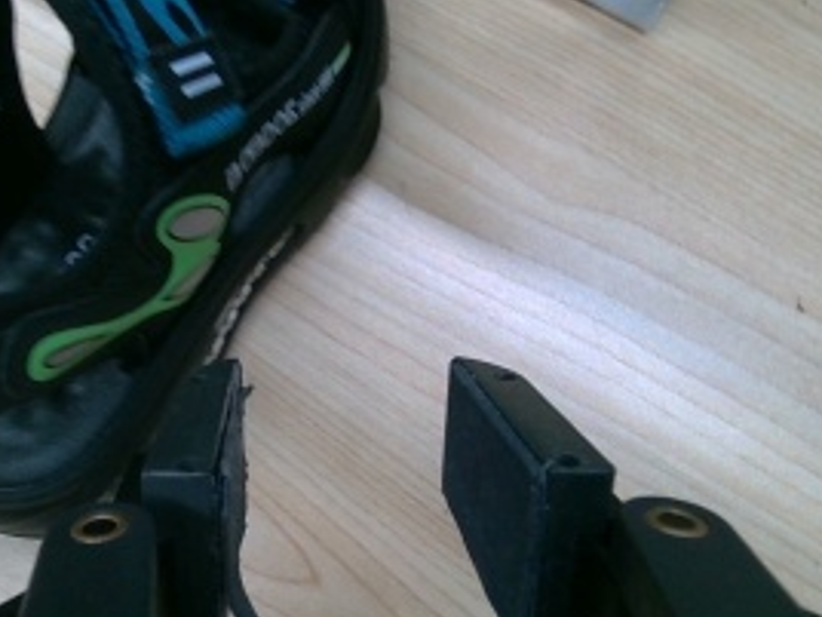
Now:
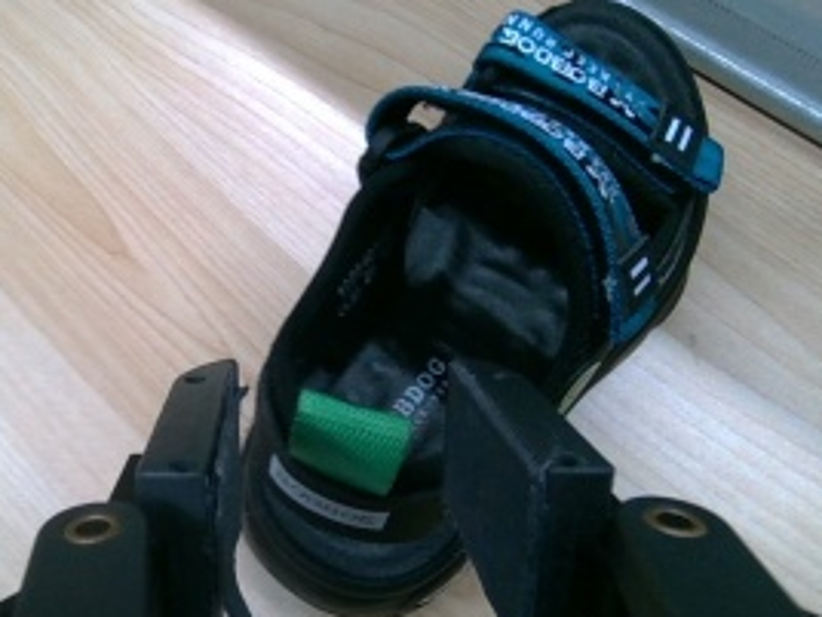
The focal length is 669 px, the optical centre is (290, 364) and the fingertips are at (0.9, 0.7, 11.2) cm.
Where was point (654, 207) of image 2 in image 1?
[265, 15]
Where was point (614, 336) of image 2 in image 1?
[171, 146]
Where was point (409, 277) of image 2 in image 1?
[55, 151]
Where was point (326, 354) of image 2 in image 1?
out of view
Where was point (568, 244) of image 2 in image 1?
[95, 43]
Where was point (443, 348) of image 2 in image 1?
[94, 222]
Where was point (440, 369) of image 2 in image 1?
[91, 246]
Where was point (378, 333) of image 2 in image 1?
[25, 216]
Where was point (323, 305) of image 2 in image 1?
out of view
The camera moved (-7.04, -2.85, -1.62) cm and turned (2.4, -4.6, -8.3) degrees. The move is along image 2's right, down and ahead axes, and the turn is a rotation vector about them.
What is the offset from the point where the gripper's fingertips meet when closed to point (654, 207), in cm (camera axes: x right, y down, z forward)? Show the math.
Same point in image 1: (265, 15)
Lens distortion: small
With the camera's turn undone = (265, 15) rotated by (-2.4, 4.6, 8.3) degrees = (366, 53)
Shift in x = 366 − 654 = -288 px
Pixels from centre = 366 − 290 = 76 px
Depth = (focal length × move right − pixels from centre × move ahead) / shift = (669 × (-7.04) − 76 × (-1.62)) / (-288) = (-4709.76 − (-123.12)) / (-288) = -4586.64 / (-288) = 15.9 cm
Right of the camera = (x − centre x) × depth / focal length = (654 − 290) × 15.9 / 669 = 8.7 cm
Down from the camera = (y − centre y) × depth / focal length = (207 − 364) × 15.9 / 669 = -3.7 cm
Offset = (right, down, depth) − fingertips = (8.7, -3.7, 15.9) − (0.9, 0.7, 11.2) = (7.8, -4.4, 4.7) cm
Between the fingers? no
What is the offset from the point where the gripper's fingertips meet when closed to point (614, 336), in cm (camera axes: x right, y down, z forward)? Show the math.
Same point in image 1: (171, 146)
Lens distortion: small
With the camera's turn undone = (171, 146) rotated by (-2.4, 4.6, 8.3) degrees = (257, 168)
Shift in x = 257 − 614 = -357 px
Pixels from centre = 257 − 290 = -33 px
Depth = (focal length × move right − pixels from centre × move ahead) / shift = (669 × (-7.04) − (-33) × (-1.62)) / (-357) = (-4709.76 − 53.46) / (-357) = -4763.22 / (-357) = 13.3 cm
Right of the camera = (x − centre x) × depth / focal length = (614 − 290) × 13.3 / 669 = 6.4 cm
Down from the camera = (y − centre y) × depth / focal length = (336 − 364) × 13.3 / 669 = -0.6 cm
Offset = (right, down, depth) − fingertips = (6.4, -0.6, 13.3) − (0.9, 0.7, 11.2) = (5.5, -1.3, 2.1) cm
Between the fingers? no
